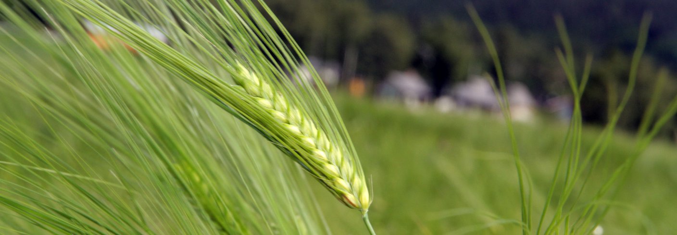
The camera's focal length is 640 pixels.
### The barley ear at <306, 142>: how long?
7.5 cm

